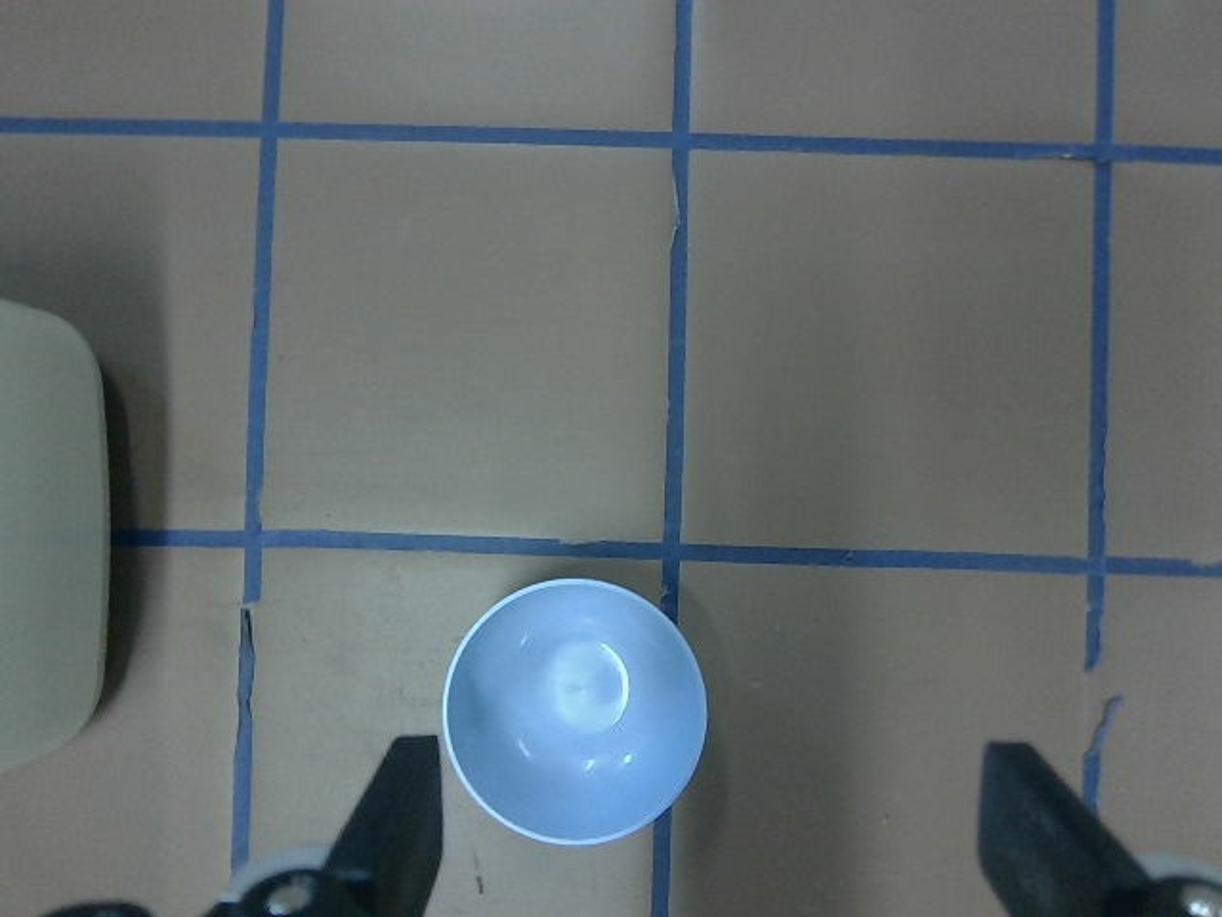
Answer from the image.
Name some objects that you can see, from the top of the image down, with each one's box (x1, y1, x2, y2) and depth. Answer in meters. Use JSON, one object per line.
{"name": "white plastic container", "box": [0, 300, 109, 772], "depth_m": 0.454}
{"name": "light blue bowl", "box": [443, 579, 706, 844], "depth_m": 0.509}

